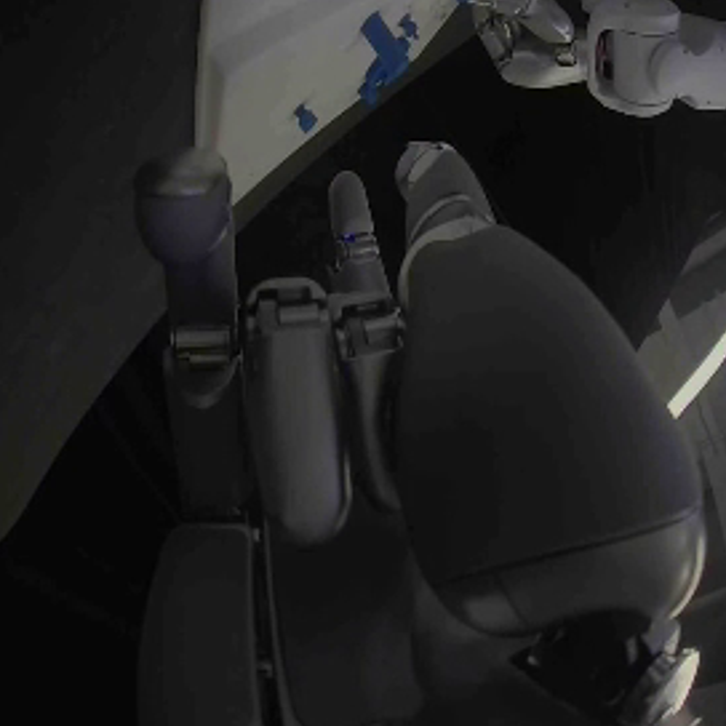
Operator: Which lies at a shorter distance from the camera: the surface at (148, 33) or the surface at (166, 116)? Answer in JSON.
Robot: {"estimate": "surface at (148, 33)"}
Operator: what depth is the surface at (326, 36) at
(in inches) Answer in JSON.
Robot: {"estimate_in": 6.7}
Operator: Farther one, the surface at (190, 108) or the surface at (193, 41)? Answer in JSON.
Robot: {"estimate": "surface at (190, 108)"}
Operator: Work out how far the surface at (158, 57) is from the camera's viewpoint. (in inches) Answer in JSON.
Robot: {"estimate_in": 4.2}
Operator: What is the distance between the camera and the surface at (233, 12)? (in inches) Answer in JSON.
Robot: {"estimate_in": 4.5}
